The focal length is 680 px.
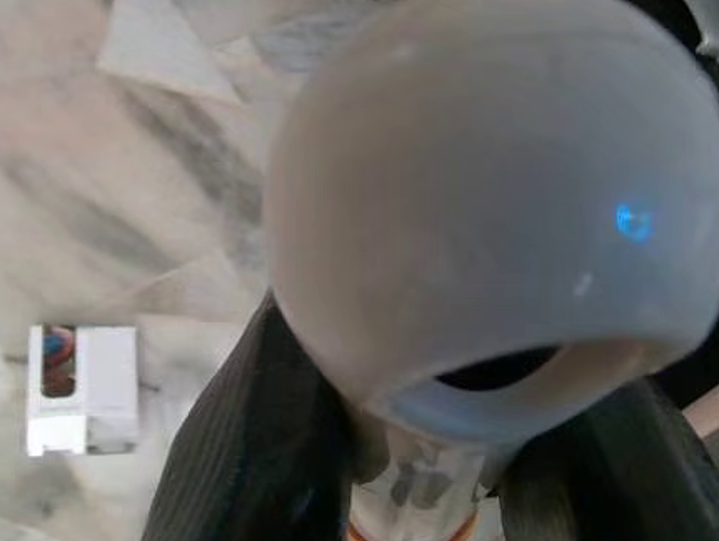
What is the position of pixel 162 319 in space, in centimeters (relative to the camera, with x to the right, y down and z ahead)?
(-24.1, 6.1, 83.8)

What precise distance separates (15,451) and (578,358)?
774mm

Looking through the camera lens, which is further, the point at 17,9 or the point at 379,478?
the point at 17,9

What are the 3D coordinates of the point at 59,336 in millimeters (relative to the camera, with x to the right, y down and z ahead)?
(-330, 73, 753)

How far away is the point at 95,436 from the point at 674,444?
75.6 centimetres

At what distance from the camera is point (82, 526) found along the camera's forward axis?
0.721m

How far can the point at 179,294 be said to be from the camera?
860 mm

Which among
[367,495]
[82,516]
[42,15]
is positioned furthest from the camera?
[42,15]

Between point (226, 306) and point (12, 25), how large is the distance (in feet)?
1.509

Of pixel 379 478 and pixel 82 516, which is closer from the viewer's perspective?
pixel 379 478

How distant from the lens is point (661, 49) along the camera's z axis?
0.059 m

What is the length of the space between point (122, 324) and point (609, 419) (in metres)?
0.807

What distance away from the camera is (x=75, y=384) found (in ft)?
2.418

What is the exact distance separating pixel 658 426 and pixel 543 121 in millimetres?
33

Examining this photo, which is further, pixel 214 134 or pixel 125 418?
pixel 214 134

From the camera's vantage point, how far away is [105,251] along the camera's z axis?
32.75 inches

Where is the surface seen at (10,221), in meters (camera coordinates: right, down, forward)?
(-0.409, -0.058, 0.795)

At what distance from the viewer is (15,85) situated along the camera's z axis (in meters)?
0.849

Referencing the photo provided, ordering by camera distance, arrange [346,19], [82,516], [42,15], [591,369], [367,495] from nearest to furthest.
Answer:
[591,369] < [367,495] < [82,516] < [42,15] < [346,19]

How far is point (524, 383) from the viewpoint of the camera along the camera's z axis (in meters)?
0.061

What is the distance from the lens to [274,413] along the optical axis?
63 millimetres

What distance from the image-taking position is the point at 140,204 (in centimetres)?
87.3

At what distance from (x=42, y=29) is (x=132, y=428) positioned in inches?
21.24
